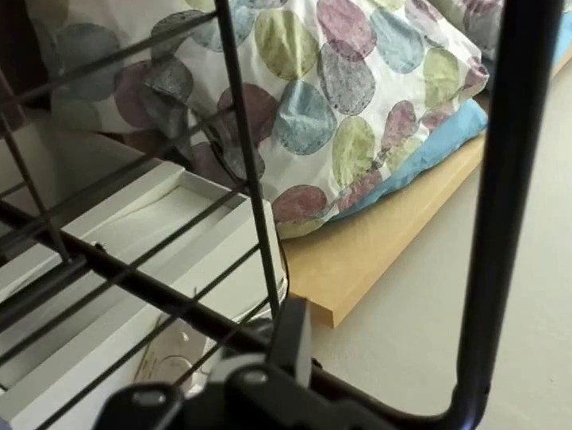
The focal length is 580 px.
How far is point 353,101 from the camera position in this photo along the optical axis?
109.8 cm

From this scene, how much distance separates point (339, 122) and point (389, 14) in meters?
0.273

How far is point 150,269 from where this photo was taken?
867 mm

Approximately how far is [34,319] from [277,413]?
0.804 metres

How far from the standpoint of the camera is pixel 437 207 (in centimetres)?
130.9

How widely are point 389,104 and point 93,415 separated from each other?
749 millimetres

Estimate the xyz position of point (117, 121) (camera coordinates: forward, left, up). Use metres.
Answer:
(1.099, 0.297, 0.166)

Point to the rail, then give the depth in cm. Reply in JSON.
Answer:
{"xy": [514, 161], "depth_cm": 15.3}

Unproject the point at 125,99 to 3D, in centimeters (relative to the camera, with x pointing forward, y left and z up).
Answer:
(107.6, 27.5, 20.0)

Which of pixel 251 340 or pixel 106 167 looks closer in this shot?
pixel 251 340

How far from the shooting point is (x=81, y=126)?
45.26 inches

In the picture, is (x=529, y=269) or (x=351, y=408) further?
(x=529, y=269)

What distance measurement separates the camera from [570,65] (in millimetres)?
2002

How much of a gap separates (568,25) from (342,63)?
42.04 inches

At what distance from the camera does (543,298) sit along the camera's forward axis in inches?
47.51

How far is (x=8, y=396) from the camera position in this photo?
2.367ft

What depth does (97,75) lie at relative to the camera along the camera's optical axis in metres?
1.073
